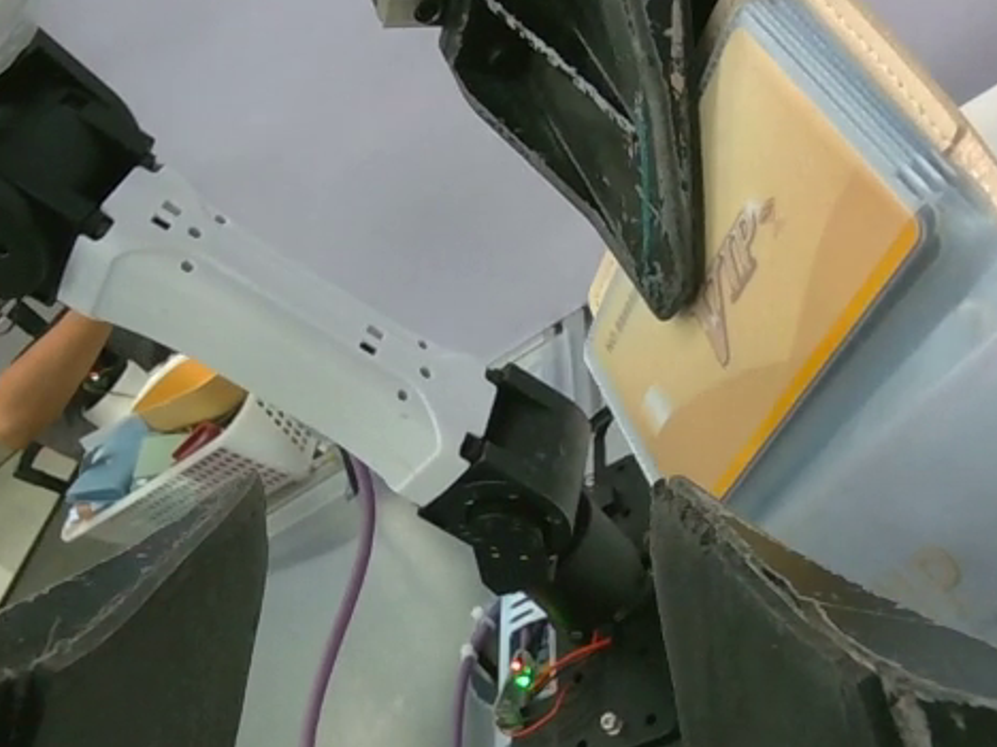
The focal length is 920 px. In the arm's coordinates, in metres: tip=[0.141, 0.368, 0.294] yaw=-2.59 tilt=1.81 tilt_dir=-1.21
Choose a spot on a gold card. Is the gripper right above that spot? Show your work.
Gold card: at (712, 373)
Going straight down, the gripper lands: below the image
Offset right in the image: about 0.039 m
Offset up in the image: about 0.035 m
Image right, in the arm's axes = (cos(yaw), sin(yaw)) = (cos(-2.59), sin(-2.59)) = (-0.852, -0.524)
Image up, in the arm's axes = (-sin(yaw), cos(yaw)) = (0.524, -0.852)
Move = offset right * image right + offset up * image up = 0.039 * (-0.852, -0.524) + 0.035 * (0.524, -0.852) = (-0.015, -0.050) m
Goal = tip + move = (0.141, 0.368) + (-0.015, -0.050) = (0.126, 0.318) m
Distance to move = sqrt((-0.015)^2 + (-0.050)^2) = 0.052 m
Lined up (within 0.02 m)? 0.052 >= 0.02, so no
